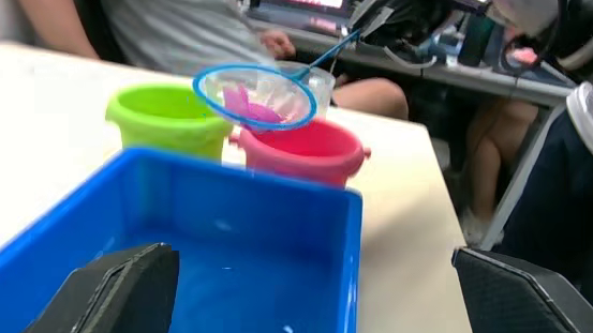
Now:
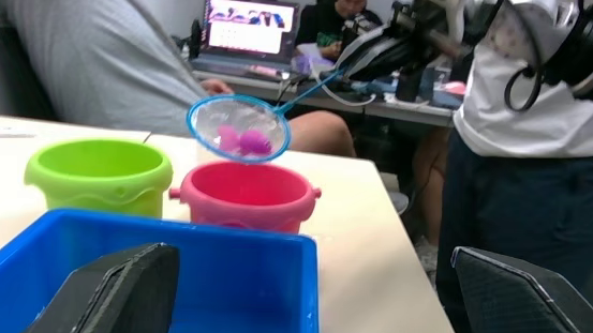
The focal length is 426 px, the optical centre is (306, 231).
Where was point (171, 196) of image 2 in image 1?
[230, 141]
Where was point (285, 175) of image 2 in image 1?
[337, 131]
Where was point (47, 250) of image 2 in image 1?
[124, 182]
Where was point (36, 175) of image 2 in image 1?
[116, 113]
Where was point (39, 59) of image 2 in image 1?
[111, 5]
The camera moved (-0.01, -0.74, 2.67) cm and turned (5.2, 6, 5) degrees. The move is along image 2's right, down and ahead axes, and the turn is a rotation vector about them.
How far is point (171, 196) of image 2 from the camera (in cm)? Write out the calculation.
Same point in image 1: (230, 141)
Lens distortion: small
With the camera's turn undone = (230, 141) rotated by (-5.2, -6, -5) degrees = (178, 188)
Shift in y = 188 - 196 = -8 px, too small to triangulate
Estimated depth ≈ 35.9 cm
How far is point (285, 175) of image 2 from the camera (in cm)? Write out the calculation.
Same point in image 1: (337, 131)
Lens distortion: small
With the camera's turn undone = (337, 131) rotated by (-5.2, -6, -5) degrees = (285, 171)
Shift in y = 171 - 175 = -4 px, too small to triangulate
Estimated depth ≈ 40.0 cm
